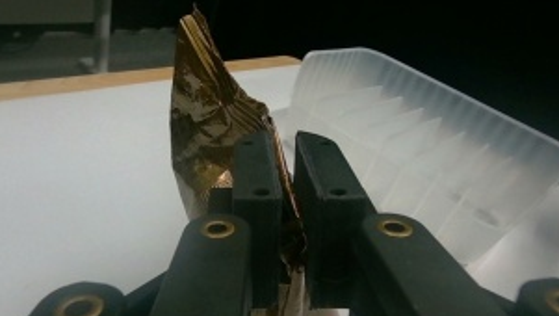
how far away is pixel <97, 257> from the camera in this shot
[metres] 0.235 metres.
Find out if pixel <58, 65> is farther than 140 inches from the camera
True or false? False.
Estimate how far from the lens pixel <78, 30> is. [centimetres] 202.2 centimetres.
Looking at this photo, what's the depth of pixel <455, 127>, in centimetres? 43.4 centimetres.
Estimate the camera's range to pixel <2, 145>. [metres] 0.292 metres.
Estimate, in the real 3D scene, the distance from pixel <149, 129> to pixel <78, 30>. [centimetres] 197.7 centimetres.
